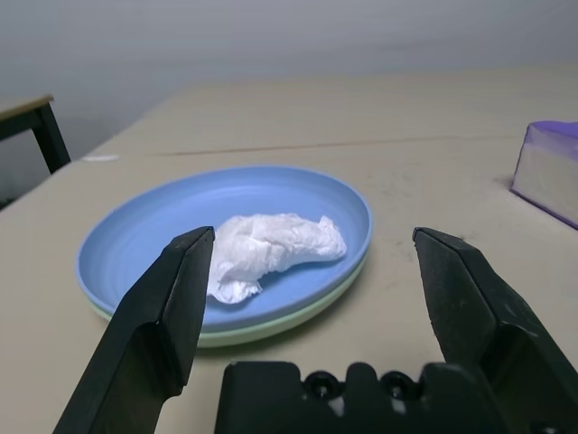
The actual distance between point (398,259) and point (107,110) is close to 149.8 cm.
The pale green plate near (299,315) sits 17.7 cm from the camera.
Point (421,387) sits 5.7 cm from the camera.
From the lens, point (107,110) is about 141.9 cm away.
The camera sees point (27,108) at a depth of 98.4 cm.
